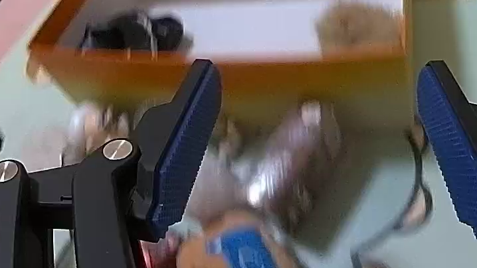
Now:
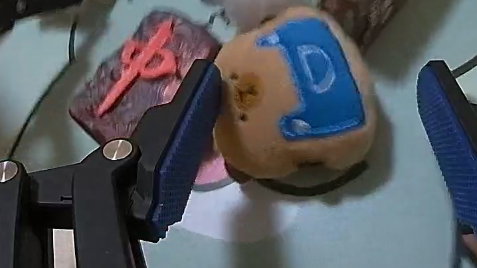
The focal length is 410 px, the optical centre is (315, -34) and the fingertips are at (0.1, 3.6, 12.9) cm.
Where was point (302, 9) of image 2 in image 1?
[236, 218]
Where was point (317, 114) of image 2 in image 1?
out of view
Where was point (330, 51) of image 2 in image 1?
[256, 255]
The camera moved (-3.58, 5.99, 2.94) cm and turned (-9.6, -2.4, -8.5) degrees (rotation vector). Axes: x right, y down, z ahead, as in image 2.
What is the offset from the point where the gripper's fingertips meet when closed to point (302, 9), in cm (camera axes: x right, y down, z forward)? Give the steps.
Same point in image 1: (236, 218)
Lens distortion: too large to triangulate
Estimated depth ≈ 13.2 cm
Right of the camera = (x - centre x) × depth / focal length = (302 - 315) × 13.2 / 410 = -0.4 cm
Down from the camera = (y - centre y) × depth / focal length = (9 - (-34)) × 13.2 / 410 = 1.4 cm
Offset = (right, down, depth) - fingertips = (-0.4, 1.4, 13.2) - (0.1, 3.6, 12.9) = (-0.5, -2.2, 0.3) cm
Is that point where the fingertips would close? no
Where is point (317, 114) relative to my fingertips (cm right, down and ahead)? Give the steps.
Same point in image 1: out of view, so can't triangulate
Estimated depth ≈ 10.5 cm
Right of the camera ≈ 0.0 cm
Down from the camera ≈ 4.0 cm
Offset = (right, down, depth) - fingertips = (0.0, 4.0, 10.5) - (0.1, 3.6, 12.9) = (-0.1, 0.4, -2.4) cm
Is that point where the fingertips would close? yes
